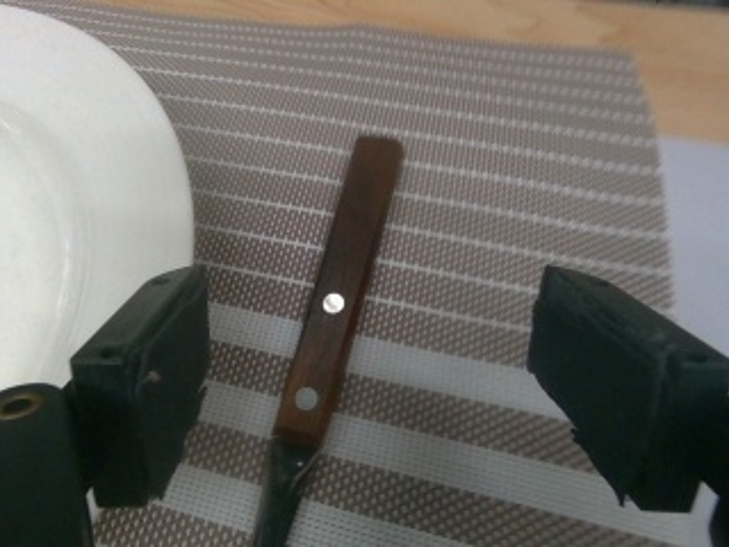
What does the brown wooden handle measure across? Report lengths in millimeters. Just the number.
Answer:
14
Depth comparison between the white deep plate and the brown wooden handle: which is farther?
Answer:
white deep plate
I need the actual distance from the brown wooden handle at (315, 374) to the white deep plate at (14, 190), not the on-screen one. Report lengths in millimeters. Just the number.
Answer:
113
